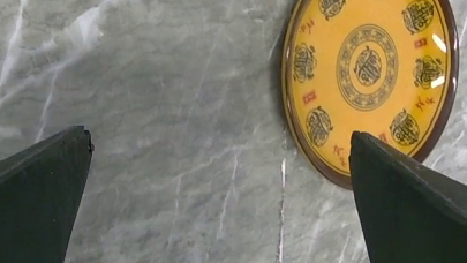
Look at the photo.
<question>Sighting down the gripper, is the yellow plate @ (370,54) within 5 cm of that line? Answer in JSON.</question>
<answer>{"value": false}</answer>
